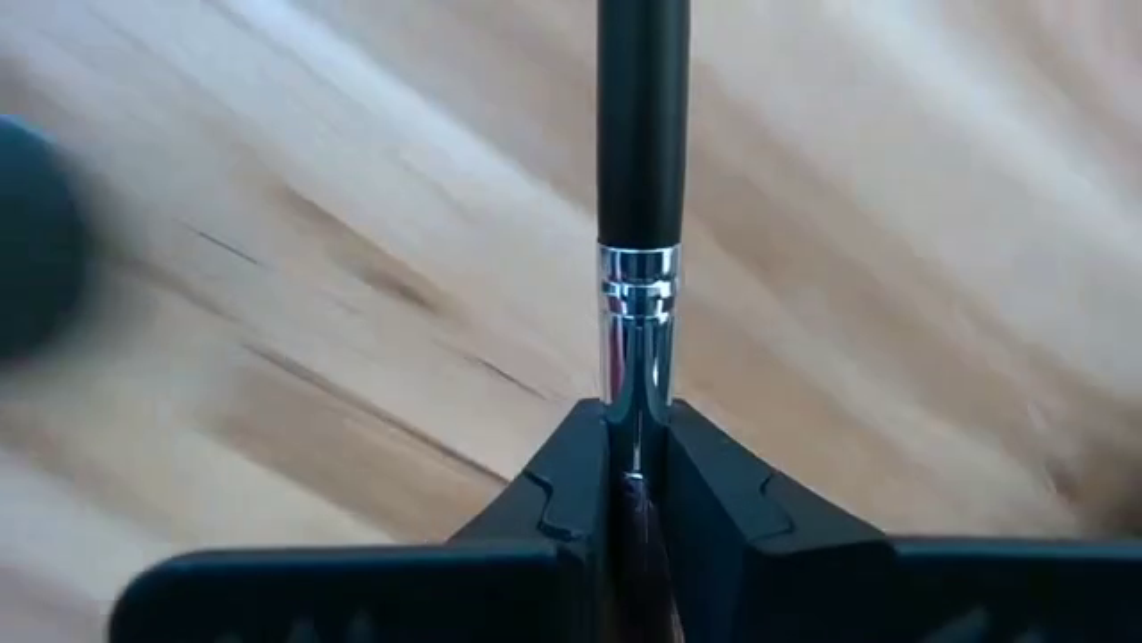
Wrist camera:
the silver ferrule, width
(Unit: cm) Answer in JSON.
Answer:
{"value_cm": 1}
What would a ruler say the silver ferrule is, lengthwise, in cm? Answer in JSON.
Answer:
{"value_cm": 3}
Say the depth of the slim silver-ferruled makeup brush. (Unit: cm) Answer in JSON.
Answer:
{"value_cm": 8}
